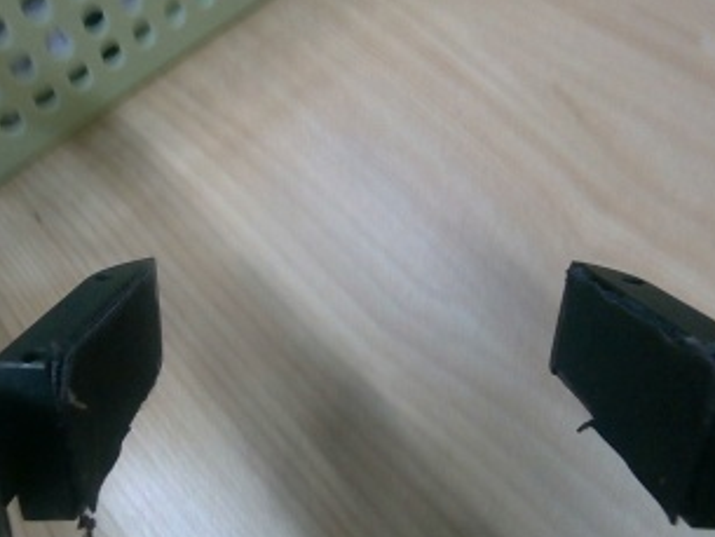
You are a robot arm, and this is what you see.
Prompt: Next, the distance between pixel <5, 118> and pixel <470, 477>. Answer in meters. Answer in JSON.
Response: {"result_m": 0.20}

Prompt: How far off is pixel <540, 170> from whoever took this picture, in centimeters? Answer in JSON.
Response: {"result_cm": 19}

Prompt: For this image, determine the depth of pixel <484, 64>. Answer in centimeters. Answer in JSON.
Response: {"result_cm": 21}

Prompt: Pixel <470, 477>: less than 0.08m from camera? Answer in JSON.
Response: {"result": false}

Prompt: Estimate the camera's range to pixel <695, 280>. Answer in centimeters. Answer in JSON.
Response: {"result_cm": 17}

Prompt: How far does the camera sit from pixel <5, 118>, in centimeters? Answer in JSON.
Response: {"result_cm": 17}

